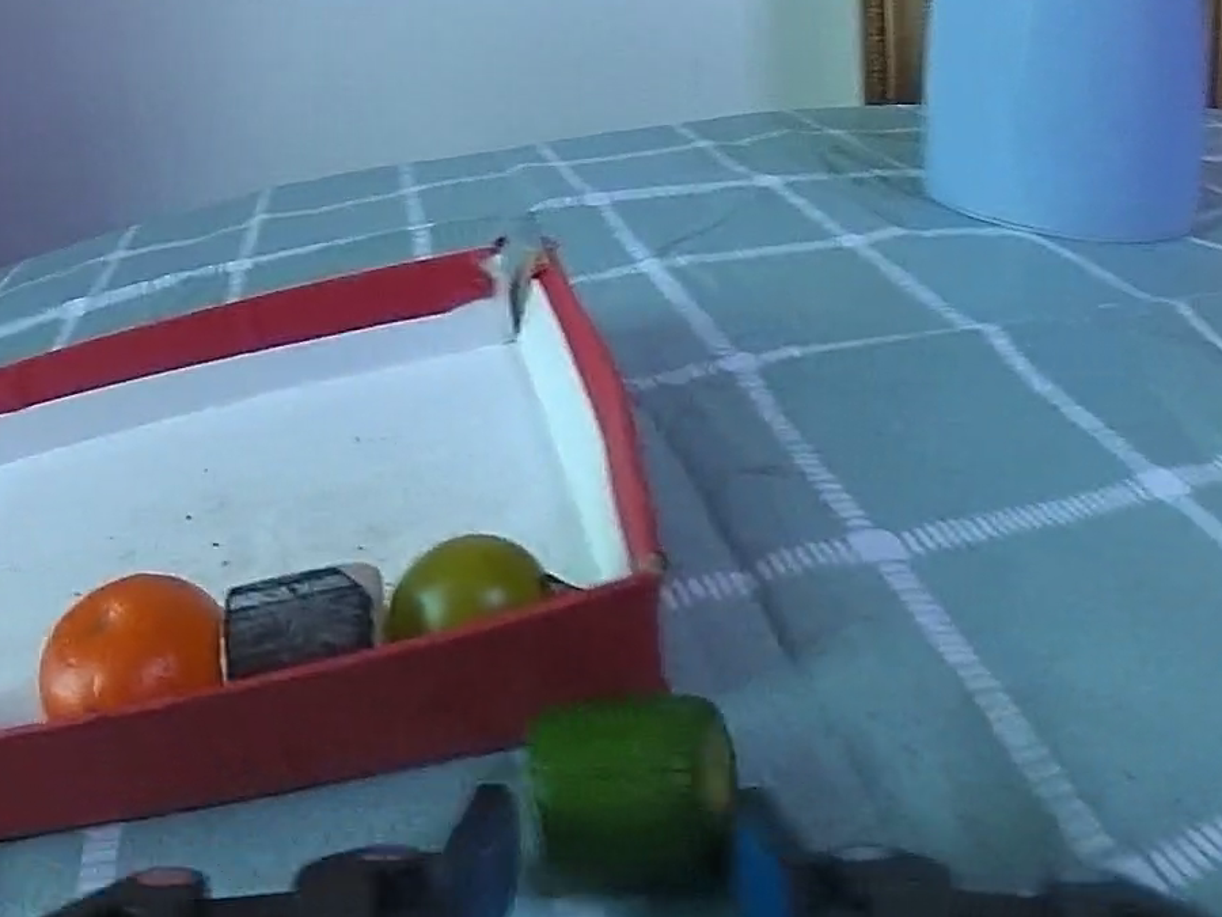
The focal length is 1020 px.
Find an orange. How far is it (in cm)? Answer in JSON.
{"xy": [139, 643], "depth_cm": 17.8}
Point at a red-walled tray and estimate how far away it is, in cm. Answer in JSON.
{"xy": [296, 423], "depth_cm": 30.8}
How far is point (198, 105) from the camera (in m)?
1.02
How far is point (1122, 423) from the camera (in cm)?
27.5
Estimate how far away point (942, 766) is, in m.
0.18
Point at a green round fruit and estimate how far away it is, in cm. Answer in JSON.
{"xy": [462, 582], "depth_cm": 18.5}
